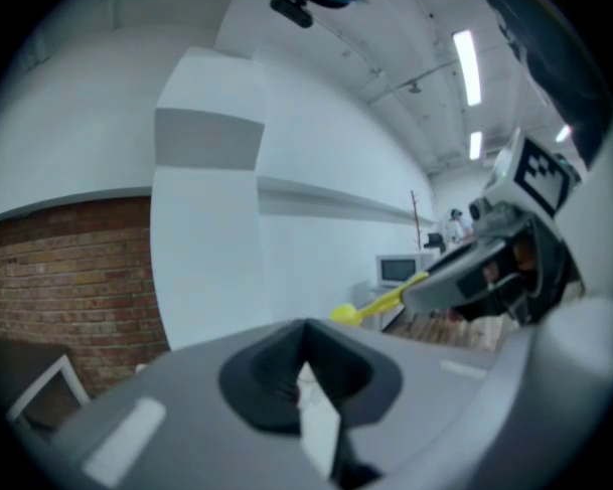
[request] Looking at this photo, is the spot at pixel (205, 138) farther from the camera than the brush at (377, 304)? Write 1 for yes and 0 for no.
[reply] 1
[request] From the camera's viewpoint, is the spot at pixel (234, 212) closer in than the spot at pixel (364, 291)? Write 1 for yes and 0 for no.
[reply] 1
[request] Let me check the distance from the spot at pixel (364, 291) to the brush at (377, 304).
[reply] approximately 128.4 centimetres
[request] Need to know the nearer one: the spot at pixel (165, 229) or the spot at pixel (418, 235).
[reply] the spot at pixel (165, 229)
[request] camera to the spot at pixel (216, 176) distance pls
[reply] approximately 49.9 centimetres
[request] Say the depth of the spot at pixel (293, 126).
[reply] approximately 78.1 centimetres
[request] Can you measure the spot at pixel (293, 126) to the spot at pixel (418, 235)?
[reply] approximately 186.0 centimetres
